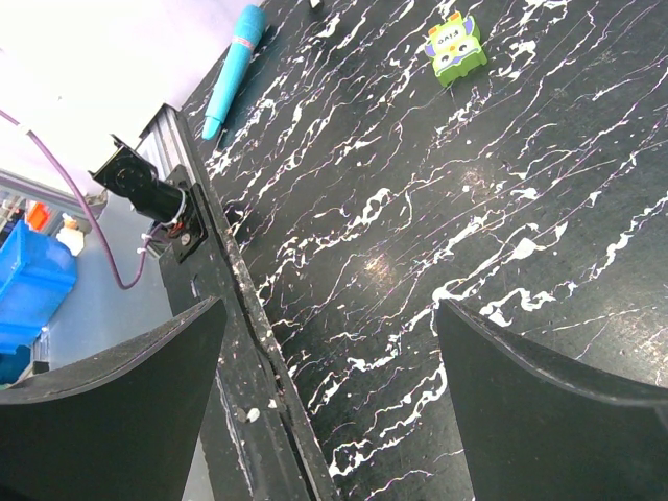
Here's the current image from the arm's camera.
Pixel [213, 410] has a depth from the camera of 48cm.
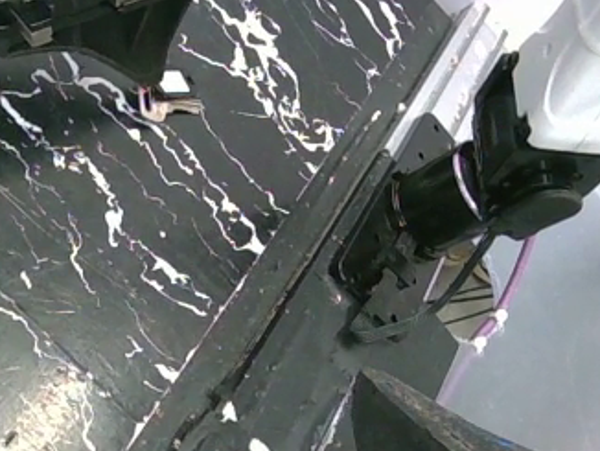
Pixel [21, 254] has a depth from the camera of 33cm.
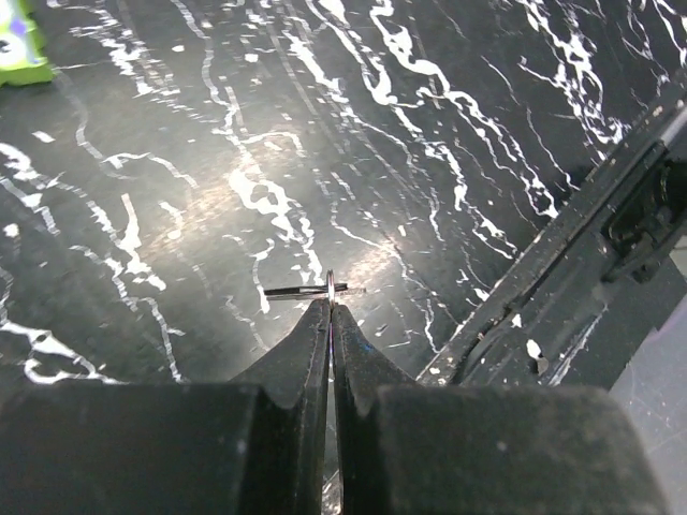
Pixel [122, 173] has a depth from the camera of 27cm.
